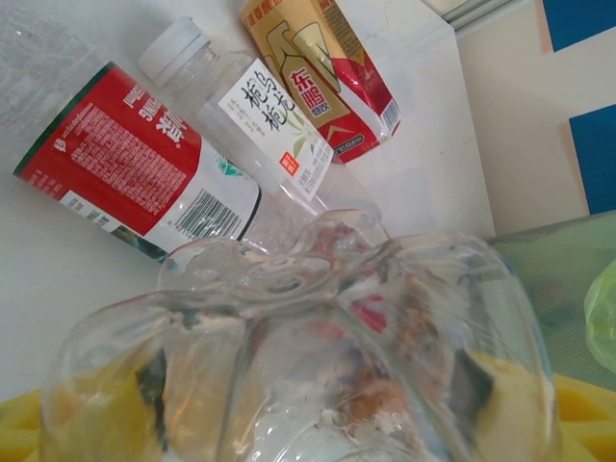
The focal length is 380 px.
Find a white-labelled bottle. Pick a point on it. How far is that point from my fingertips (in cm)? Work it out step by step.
Where the fingertips would meet: pixel (314, 371), depth ≈ 9.4 cm
White-labelled bottle: pixel (87, 135), depth ≈ 14.6 cm
Forward = object depth − fingertip depth = 14.6 − 9.4 = 5.2 cm
Right of the fingertips ≈ -8.8 cm
Down from the fingertips ≈ -7.2 cm
Straight-line distance = √(forward² + right² + down²) = √(5.2² + (-8.8)² + (-7.2)²) = 12.5 cm
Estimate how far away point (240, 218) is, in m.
0.19
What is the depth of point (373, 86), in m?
0.29
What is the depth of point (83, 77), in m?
0.15
